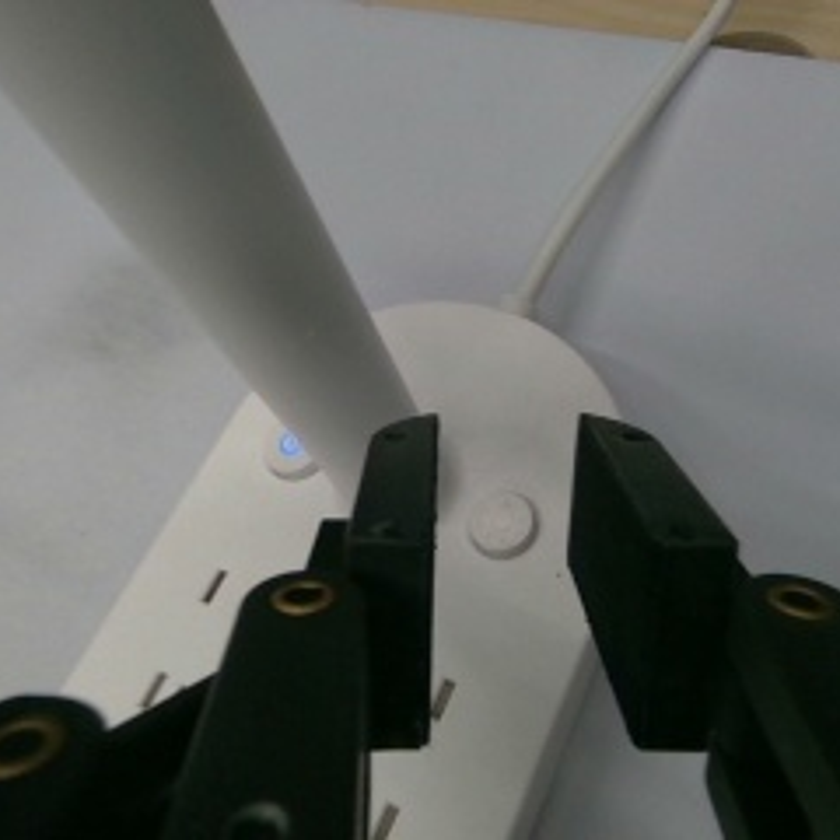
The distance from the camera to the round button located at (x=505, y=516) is 16cm.
